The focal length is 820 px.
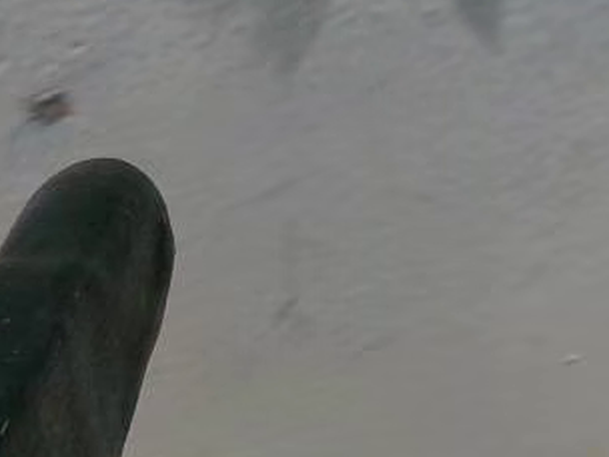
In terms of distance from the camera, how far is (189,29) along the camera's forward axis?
0.165 metres

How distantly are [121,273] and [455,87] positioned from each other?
123 mm

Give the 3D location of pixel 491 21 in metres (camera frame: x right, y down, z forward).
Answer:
(0.043, -0.048, 0.183)

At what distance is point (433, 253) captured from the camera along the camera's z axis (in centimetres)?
21.6

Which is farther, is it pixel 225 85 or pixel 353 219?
pixel 353 219

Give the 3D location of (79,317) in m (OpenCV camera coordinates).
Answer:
(-0.020, 0.008, 0.074)

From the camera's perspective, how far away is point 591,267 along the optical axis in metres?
0.237

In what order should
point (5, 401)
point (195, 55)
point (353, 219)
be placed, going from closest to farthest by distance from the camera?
point (5, 401)
point (195, 55)
point (353, 219)

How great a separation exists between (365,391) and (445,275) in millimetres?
43

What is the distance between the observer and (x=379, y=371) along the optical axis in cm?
23.4

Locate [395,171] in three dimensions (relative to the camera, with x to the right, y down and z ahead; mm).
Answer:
(22, -14, 198)

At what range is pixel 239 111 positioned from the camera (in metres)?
0.178

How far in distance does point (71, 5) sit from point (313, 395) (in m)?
0.126

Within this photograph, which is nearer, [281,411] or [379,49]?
[379,49]

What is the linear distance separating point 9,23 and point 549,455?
22.3 centimetres

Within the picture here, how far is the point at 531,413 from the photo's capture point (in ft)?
0.872

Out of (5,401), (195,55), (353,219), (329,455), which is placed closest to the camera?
(5,401)

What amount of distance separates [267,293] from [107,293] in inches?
4.97

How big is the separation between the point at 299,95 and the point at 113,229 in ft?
0.319

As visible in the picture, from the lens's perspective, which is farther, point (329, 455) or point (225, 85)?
point (329, 455)

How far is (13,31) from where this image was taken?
155 millimetres

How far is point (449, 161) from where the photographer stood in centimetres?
20.2

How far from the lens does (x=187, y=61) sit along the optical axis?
16.9cm
